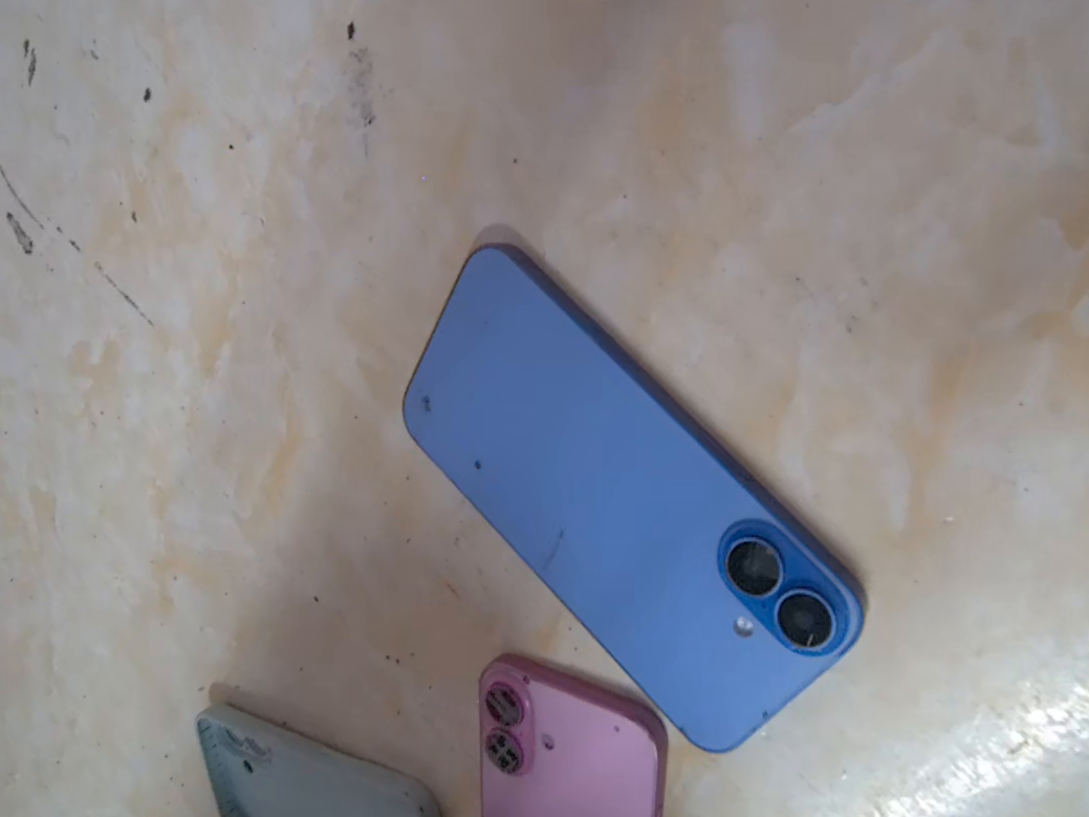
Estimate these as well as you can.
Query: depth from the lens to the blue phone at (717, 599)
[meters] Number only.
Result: 0.193
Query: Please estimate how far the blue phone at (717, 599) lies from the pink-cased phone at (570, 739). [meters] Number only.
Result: 0.078
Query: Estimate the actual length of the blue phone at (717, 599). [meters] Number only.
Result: 0.144
